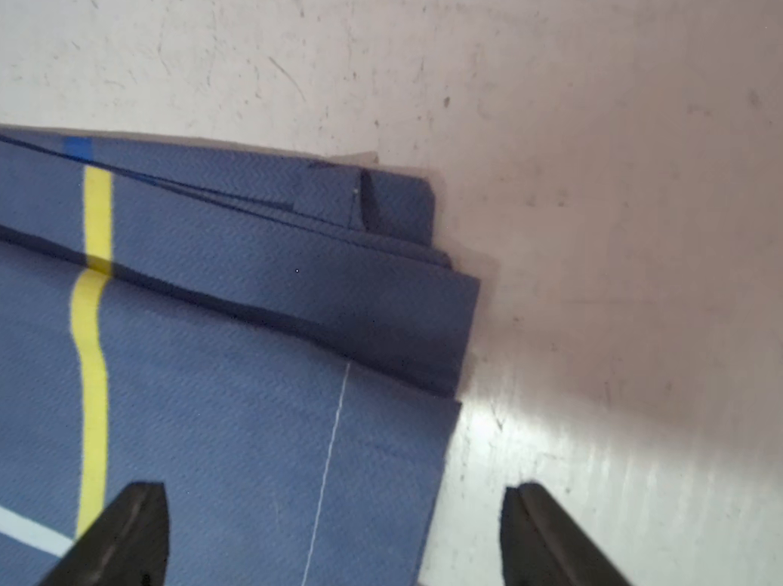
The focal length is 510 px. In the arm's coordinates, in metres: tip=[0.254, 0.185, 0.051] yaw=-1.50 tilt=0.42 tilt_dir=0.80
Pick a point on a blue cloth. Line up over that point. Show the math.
Blue cloth: pixel (289, 440)
Where the gripper would land: (389, 418)
Gap right in the image ≈ -0.028 m
Gap up in the image ≈ -0.011 m
Image right, in the arm's axes = (cos(yaw), sin(yaw)) = (cos(-1.50), sin(-1.50)) = (0.071, -0.997)
Image up, in the arm's axes = (-sin(yaw), cos(yaw)) = (0.997, 0.071)
Move = gap right × image right + gap up × image up = -0.028 × (0.071, -0.997) + (-0.011) × (0.997, 0.071) = (-0.013, 0.027) m
New position = tip + move = (0.254, 0.185) + (-0.013, 0.027) = (0.241, 0.212) m
Length of the move = √((-0.013)² + 0.027²) = 0.030 m
Lined up before the move (within 0.02 m)? 0.030 ≥ 0.02, so no
